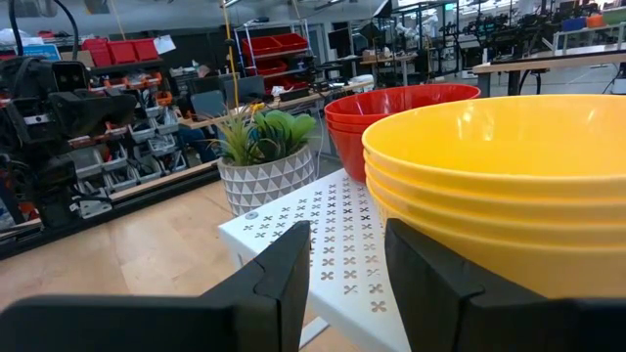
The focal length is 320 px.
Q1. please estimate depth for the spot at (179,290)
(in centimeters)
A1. 38.1 cm

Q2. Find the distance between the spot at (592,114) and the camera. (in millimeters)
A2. 148 mm

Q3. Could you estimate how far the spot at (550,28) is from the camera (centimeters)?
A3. 209.7 cm

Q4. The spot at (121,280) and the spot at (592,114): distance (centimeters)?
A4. 50.2 cm

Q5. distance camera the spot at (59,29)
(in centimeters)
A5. 338.4 cm

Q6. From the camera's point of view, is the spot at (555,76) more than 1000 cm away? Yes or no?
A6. No

